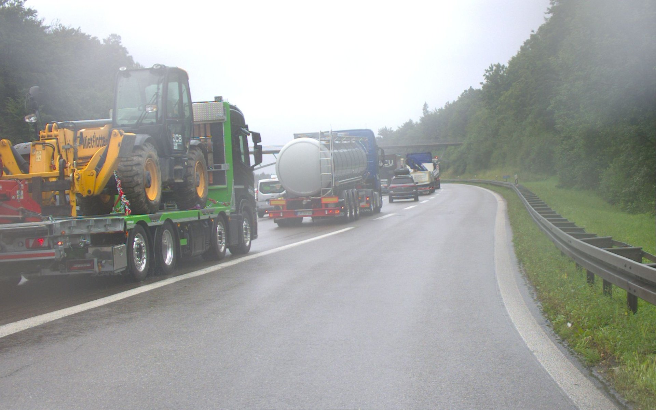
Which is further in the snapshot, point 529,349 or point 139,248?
point 139,248

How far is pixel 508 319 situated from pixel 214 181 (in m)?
10.3

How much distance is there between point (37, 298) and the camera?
14931mm

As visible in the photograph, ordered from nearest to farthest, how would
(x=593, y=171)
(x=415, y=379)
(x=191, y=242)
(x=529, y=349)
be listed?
(x=415, y=379) < (x=529, y=349) < (x=191, y=242) < (x=593, y=171)

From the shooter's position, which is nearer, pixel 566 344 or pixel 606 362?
pixel 606 362

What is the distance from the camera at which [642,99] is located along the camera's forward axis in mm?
46959

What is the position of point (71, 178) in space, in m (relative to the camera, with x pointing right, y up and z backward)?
(-3.99, 0.35, -18.33)

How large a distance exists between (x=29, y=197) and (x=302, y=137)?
75.8 feet

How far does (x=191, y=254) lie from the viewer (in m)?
20.5

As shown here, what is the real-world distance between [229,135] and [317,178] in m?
16.0

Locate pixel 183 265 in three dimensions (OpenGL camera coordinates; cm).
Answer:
(-247, -112, -2041)

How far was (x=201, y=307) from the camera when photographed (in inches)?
547

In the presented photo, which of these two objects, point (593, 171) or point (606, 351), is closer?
point (606, 351)

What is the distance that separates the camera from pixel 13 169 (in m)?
18.5

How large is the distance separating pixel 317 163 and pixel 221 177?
15776mm

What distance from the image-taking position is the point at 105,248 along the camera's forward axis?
56.0ft

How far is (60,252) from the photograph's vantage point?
1469cm

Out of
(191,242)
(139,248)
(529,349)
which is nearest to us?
(529,349)

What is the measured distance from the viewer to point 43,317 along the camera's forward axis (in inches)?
521

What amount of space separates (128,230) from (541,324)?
23.9ft

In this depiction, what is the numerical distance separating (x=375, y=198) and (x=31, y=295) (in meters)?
31.6

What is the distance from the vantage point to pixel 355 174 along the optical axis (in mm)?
43743

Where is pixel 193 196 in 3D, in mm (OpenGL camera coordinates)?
(-2393, 82, -21231)
